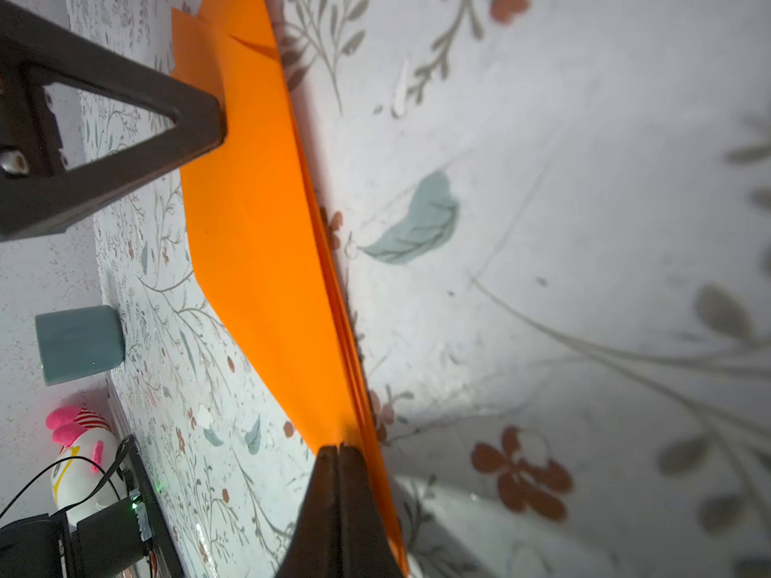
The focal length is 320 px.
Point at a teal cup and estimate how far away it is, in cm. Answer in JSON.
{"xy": [81, 338], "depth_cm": 36.1}
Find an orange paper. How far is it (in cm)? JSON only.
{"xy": [258, 235], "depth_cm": 12.0}
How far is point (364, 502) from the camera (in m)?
0.071
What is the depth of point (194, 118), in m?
0.121
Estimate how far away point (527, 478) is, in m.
0.061
